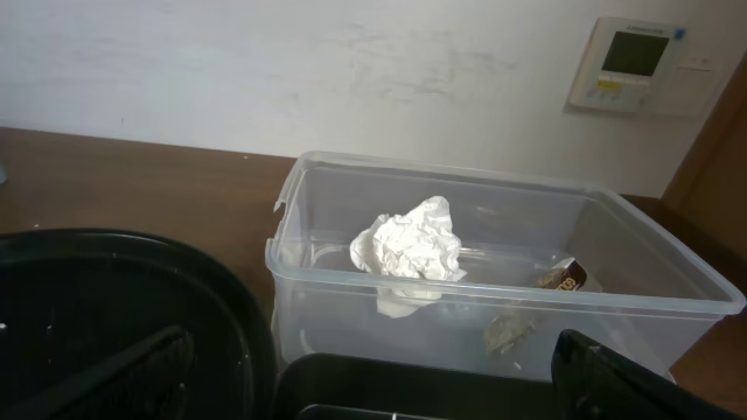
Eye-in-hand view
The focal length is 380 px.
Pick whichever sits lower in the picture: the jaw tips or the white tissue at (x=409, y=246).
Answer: the jaw tips
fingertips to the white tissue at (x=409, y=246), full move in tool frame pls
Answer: 3.2 cm to the right, 9.3 cm down and 21.1 cm forward
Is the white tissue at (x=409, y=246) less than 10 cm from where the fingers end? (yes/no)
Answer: no
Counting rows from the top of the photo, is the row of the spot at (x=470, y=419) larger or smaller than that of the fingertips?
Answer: larger
